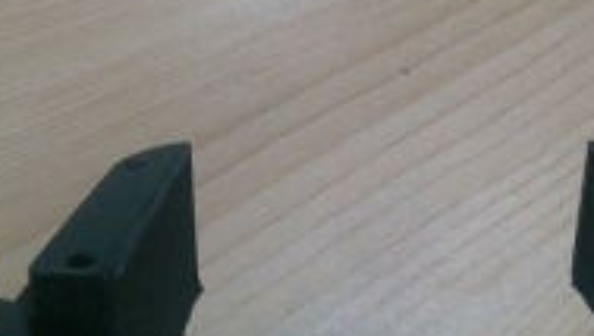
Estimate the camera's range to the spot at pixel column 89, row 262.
About 7.3 centimetres

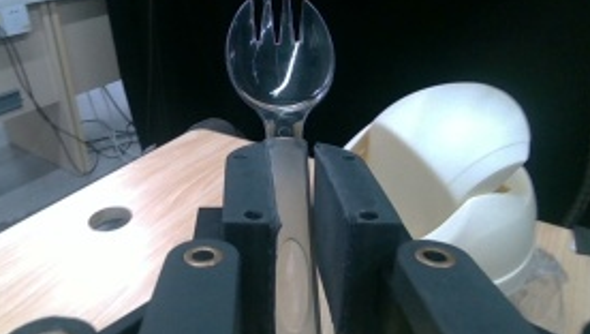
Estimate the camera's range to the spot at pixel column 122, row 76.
About 151.3 centimetres

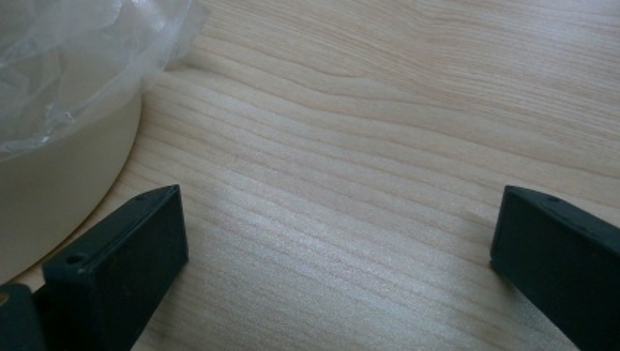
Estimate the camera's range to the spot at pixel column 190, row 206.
About 10.8 centimetres

